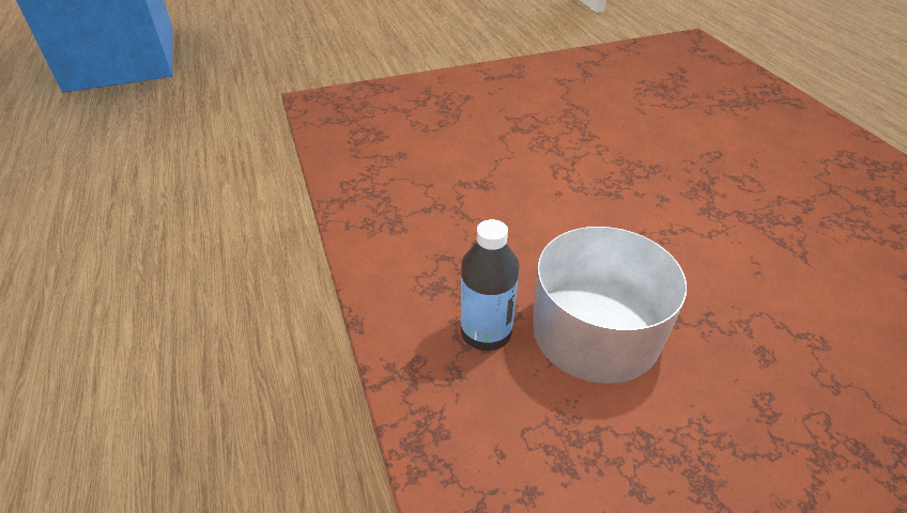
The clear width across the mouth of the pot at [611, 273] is 15.0 cm.
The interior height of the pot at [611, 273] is 8.6 cm.
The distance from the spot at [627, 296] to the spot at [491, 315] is 19.3 cm.
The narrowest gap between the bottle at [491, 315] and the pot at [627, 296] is 2.1 cm.
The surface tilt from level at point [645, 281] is 88 degrees.
